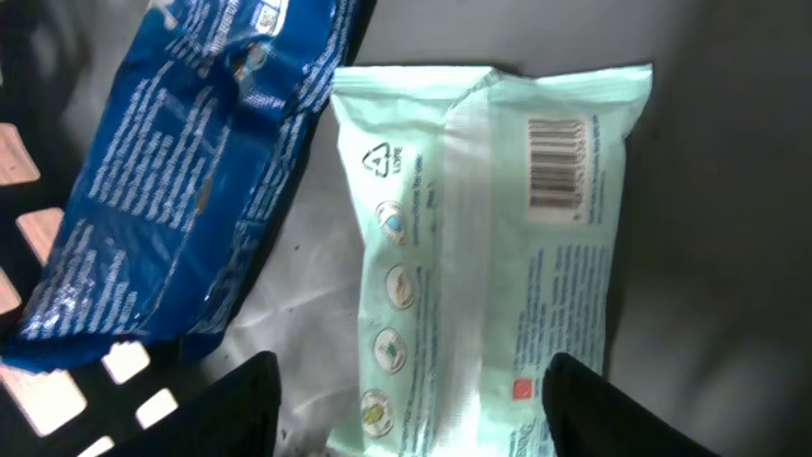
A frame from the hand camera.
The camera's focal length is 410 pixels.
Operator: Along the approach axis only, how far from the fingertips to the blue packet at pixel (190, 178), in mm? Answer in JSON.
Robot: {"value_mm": 38}
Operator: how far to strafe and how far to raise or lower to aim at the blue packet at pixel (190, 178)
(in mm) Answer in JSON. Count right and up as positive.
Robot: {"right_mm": -60, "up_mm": 35}
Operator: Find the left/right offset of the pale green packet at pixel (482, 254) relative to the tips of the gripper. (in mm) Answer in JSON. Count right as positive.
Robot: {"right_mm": 19}
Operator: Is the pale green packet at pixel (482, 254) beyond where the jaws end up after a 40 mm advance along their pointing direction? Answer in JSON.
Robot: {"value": false}
